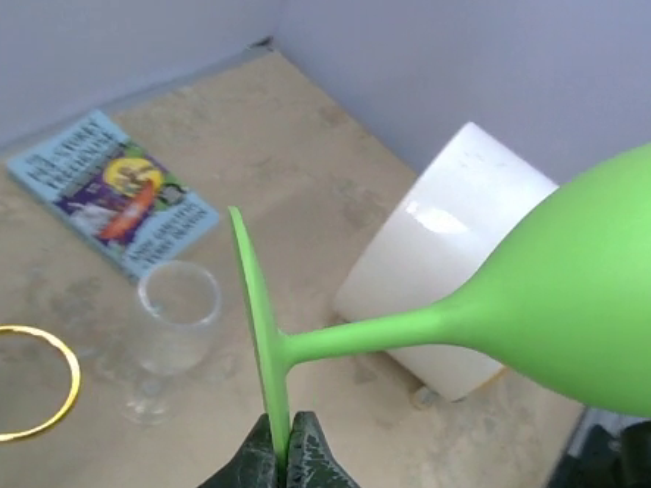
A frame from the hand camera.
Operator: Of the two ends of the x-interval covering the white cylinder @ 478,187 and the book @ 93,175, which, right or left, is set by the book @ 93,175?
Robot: left
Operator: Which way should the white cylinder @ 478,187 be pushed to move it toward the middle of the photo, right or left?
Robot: left
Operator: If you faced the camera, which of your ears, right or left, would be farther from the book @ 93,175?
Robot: left
